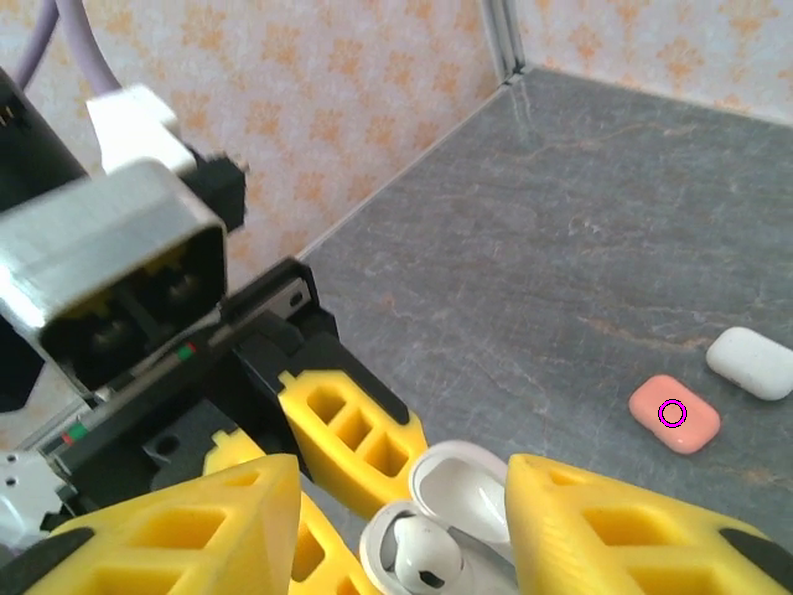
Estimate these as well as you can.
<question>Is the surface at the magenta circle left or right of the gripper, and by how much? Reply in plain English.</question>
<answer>From here, 208 millimetres right.</answer>
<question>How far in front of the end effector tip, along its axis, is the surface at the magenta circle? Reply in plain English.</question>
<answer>Around 223 millimetres forward.</answer>
